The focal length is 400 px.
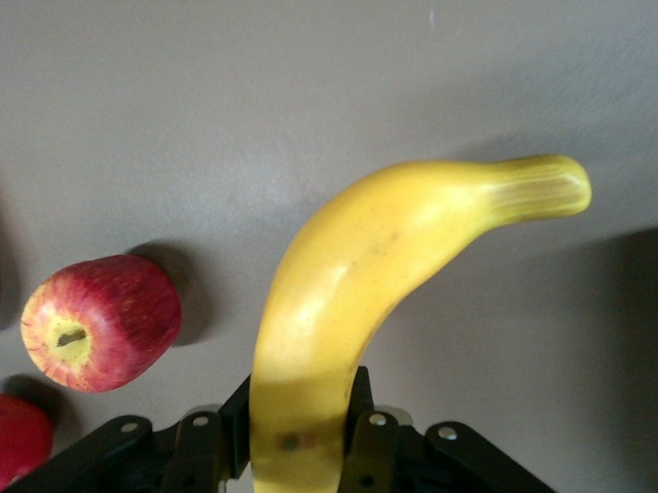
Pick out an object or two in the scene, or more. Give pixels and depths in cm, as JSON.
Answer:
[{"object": "red apple", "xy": [97, 320], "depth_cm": 19.3}, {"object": "banana", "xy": [349, 287], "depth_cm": 11.1}]

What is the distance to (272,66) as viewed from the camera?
21.1 cm

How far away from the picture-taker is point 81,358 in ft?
0.658

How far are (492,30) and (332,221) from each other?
0.144 m

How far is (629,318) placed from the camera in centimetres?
20.8

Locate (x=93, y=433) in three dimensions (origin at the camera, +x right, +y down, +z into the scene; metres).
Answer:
(-0.066, 0.050, 0.109)

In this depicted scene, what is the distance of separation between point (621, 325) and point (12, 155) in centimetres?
37.2

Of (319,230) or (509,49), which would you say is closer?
(319,230)

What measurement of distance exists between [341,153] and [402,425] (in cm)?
14.2

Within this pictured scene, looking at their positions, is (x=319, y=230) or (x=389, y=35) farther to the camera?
(x=389, y=35)

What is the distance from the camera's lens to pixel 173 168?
23.4cm

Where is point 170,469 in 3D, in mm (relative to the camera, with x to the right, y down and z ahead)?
(-36, 49, 88)

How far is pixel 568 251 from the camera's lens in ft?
0.675

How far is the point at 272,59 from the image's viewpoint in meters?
0.210

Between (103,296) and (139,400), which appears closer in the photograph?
(103,296)

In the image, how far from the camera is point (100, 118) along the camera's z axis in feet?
0.770

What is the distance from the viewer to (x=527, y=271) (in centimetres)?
21.2

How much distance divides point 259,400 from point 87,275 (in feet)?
0.434
